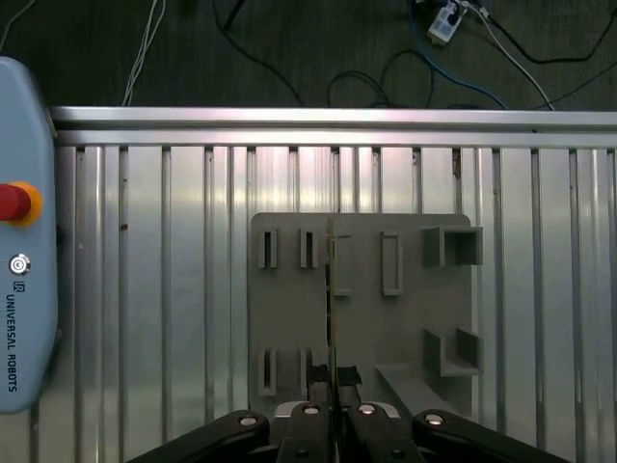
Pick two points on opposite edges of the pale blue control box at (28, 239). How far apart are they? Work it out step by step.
Actual size ≈ 27.9 cm
Edges: (28, 72), (28, 408)
Size in pixels = 408 - 72 = 336 px
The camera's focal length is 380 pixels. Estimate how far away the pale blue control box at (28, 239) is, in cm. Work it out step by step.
Depth = focal length × actual size / size in pixels = 380 × 27.9 / 336 = 31.6 cm
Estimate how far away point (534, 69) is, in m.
1.266
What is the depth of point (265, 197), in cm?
36.1
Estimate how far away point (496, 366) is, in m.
0.367
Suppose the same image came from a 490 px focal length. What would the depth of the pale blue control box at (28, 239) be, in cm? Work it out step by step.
Depth = focal length × actual size / size in pixels = 490 × 27.9 / 336 = 40.7 cm
